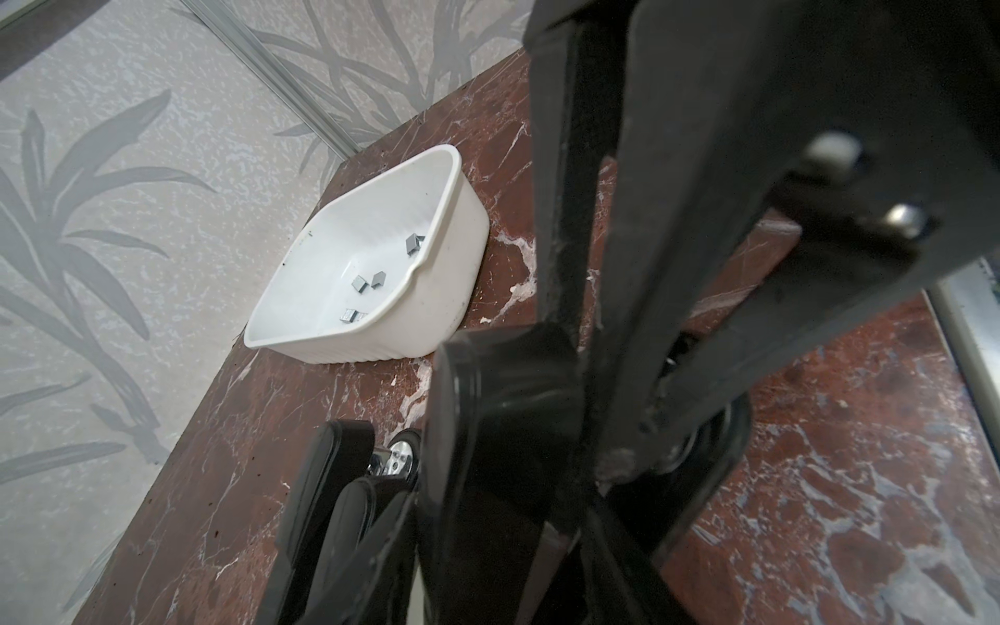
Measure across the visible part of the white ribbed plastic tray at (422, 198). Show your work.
Physical span ≈ 22.7 cm
Opposite edges: (250, 347), (487, 218)
Span in pixels = √((487 - 250)² + (347 - 218)²) = 270 px
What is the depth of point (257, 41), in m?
0.629
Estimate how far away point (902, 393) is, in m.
0.120
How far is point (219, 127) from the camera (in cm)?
59.9
